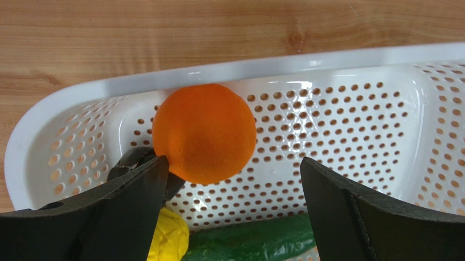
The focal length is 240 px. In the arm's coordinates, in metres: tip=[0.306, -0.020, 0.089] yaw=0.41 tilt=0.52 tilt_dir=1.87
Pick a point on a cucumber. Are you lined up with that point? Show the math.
Cucumber: at (275, 239)
Spot straight below the gripper: (233, 156)
Gap right in the image ~ 0.044 m
Gap up in the image ~ -0.114 m
Image right, in the arm's axes = (cos(yaw), sin(yaw)) = (cos(0.41), sin(0.41)) = (0.917, 0.399)
Image up, in the arm's axes = (-sin(yaw), cos(yaw)) = (-0.399, 0.917)
Move = gap right * image right + gap up * image up = 0.044 * (0.917, 0.399) + (-0.114) * (-0.399, 0.917) = (0.086, -0.087) m
New position = tip + move = (0.306, -0.020) + (0.086, -0.087) = (0.392, -0.107) m
Length of the move = sqrt(0.086**2 + (-0.087)**2) = 0.122 m
Lined up (within 0.02 m)? 0.122 >= 0.02, so no
